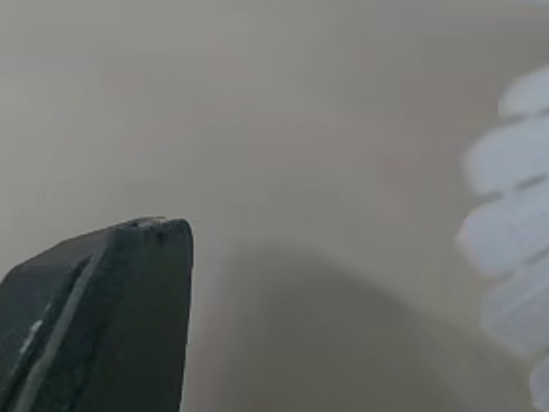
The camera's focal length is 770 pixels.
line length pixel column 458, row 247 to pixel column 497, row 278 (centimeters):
0.8
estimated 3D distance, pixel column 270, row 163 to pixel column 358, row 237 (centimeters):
2.0
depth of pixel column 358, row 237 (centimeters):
11.3
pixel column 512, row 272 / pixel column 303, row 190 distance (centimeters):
3.4
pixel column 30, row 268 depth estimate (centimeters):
7.9
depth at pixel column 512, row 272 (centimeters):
10.7
